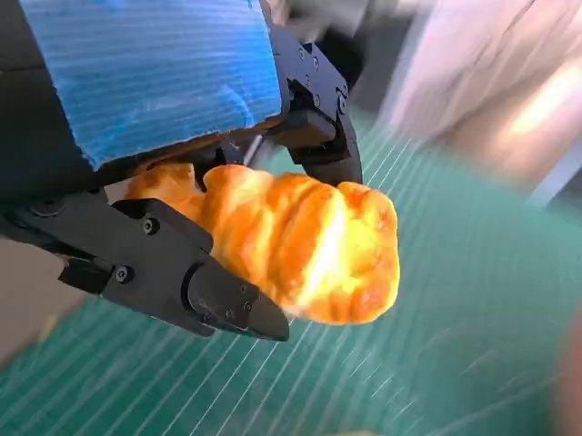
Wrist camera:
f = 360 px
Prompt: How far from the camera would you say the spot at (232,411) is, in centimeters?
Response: 17

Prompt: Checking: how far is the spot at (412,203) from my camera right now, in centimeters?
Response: 33

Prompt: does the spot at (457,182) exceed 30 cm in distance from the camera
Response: yes

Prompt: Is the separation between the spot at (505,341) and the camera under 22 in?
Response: yes

